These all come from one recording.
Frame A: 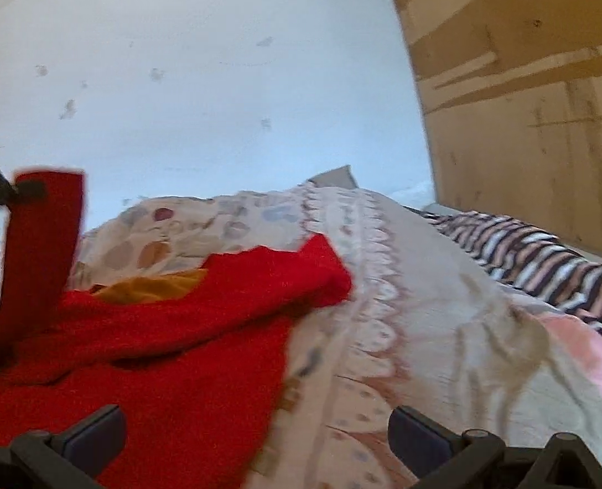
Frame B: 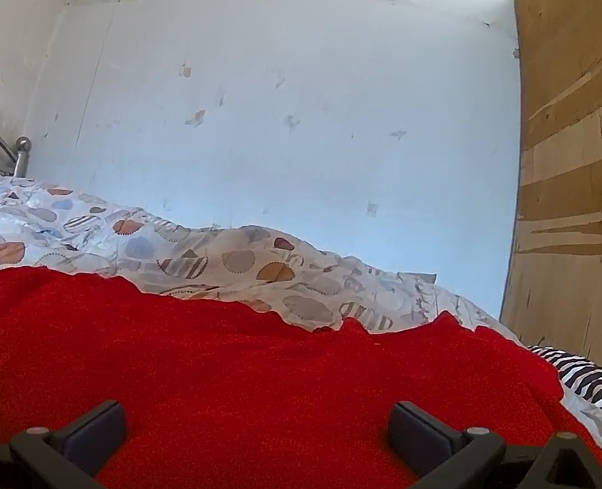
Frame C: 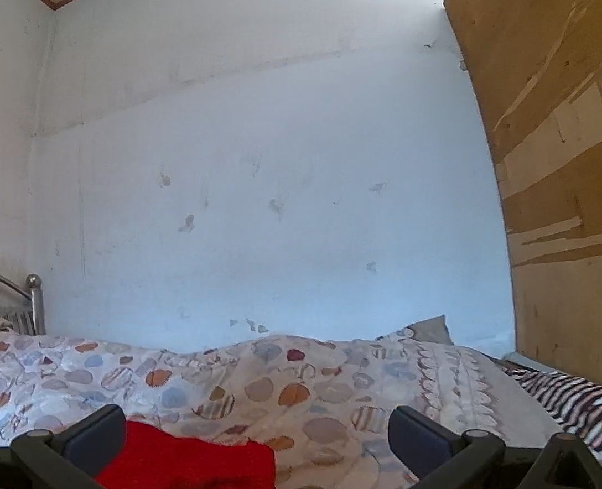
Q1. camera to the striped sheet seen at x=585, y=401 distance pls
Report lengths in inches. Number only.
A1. 22.8

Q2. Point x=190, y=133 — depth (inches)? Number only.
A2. 74.5

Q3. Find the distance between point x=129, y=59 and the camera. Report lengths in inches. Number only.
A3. 79.4

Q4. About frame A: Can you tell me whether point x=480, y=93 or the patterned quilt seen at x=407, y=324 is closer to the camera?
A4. patterned quilt seen at x=407, y=324

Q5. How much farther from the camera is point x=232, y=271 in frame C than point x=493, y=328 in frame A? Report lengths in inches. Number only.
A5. 57.9

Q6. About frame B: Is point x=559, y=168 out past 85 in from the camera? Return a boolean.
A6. false

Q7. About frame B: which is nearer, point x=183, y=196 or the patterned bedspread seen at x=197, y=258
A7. patterned bedspread seen at x=197, y=258

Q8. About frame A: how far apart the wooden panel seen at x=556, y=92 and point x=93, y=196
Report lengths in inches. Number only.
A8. 64.1

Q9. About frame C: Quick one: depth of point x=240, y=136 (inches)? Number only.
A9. 73.0

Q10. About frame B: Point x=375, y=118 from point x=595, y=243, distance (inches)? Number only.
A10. 39.4

